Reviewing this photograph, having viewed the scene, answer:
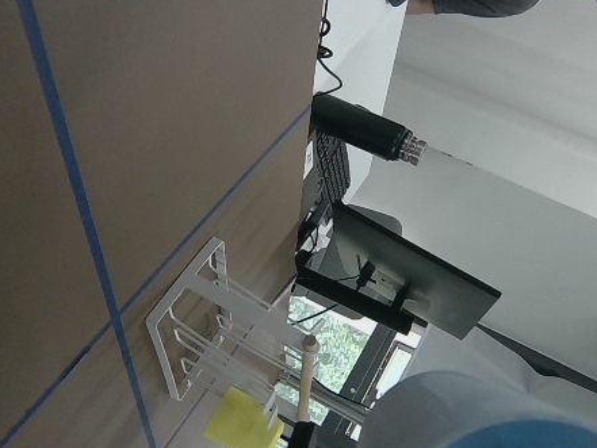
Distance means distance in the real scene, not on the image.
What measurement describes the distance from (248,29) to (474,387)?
1.416 feet

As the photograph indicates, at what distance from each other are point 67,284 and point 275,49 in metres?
0.329

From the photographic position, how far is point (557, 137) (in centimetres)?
249.4

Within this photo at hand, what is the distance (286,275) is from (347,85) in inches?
17.45

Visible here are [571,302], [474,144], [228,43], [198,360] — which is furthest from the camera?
[571,302]

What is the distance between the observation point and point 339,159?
142.4 cm

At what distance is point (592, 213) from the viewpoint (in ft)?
7.540

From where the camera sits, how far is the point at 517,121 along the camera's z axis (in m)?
2.536

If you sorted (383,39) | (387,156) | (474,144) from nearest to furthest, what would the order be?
(387,156) → (383,39) → (474,144)

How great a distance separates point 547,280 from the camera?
103.09 inches

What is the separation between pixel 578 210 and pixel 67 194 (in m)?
2.198

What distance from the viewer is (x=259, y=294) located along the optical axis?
103.1cm

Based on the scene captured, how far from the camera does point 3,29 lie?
1.157ft

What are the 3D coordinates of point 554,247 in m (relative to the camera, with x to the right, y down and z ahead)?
(1.018, 0.092, 2.475)

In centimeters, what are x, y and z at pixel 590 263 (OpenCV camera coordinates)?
(114.7, 15.4, 243.5)

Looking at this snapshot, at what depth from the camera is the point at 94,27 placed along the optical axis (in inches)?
16.38

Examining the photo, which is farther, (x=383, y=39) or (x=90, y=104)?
(x=383, y=39)

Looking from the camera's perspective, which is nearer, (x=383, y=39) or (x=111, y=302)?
(x=111, y=302)

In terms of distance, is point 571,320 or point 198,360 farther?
point 571,320

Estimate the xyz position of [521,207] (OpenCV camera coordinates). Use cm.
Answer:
(86.9, -6.3, 242.2)

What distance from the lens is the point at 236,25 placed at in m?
0.579

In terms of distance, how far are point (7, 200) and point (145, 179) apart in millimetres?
154

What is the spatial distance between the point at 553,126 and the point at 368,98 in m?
1.329
